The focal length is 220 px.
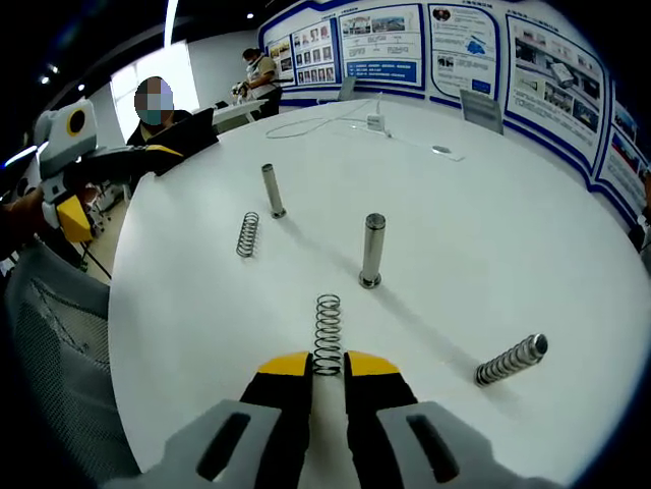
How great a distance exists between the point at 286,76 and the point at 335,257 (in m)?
4.324

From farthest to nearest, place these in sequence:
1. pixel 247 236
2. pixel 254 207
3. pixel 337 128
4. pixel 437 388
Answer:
pixel 337 128
pixel 254 207
pixel 247 236
pixel 437 388

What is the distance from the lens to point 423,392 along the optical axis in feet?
0.322

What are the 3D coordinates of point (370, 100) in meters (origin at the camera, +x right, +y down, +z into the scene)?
(0.220, -0.810, 0.919)

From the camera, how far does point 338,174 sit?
282 millimetres

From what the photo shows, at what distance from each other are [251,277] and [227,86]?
4842 mm

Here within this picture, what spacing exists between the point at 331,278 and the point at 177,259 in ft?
0.560

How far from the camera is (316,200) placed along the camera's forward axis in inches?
9.46

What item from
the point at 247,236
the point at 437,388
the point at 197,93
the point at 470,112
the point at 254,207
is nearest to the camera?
the point at 437,388

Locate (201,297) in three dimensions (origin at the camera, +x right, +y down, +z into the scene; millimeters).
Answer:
(-109, 39, 157)

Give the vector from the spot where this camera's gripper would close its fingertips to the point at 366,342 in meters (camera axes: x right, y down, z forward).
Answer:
(0.020, -0.005, 0.001)

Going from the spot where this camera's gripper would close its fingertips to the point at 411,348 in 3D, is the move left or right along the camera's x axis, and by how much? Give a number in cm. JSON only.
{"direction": "right", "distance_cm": 4.8}

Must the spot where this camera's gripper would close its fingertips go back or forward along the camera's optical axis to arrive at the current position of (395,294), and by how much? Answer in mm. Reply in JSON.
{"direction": "forward", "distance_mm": 23}

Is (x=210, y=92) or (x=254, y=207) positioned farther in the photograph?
(x=210, y=92)

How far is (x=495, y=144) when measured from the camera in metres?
0.440

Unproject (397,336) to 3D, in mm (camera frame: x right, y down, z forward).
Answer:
(44, 54, 126)

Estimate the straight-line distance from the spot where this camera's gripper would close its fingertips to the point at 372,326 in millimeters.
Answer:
29

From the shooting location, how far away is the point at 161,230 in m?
0.237

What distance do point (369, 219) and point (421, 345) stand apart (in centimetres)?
8.7

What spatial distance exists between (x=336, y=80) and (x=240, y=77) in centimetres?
237.9

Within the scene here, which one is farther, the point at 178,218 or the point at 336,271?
the point at 178,218

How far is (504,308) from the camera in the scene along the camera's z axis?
0.126 meters

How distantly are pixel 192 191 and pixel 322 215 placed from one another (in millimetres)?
258

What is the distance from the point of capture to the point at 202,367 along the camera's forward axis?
11.6 centimetres

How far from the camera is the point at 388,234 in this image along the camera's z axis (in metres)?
0.192

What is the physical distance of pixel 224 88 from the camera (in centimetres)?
297.9
